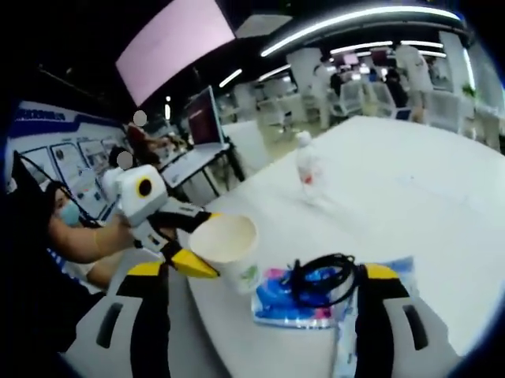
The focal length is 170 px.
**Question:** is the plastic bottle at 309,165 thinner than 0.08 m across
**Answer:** yes

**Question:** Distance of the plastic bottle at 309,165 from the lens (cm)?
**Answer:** 34.0 cm

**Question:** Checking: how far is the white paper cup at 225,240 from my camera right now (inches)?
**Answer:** 6.2 in

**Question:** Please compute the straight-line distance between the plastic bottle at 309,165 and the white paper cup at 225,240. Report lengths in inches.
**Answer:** 9.9 in

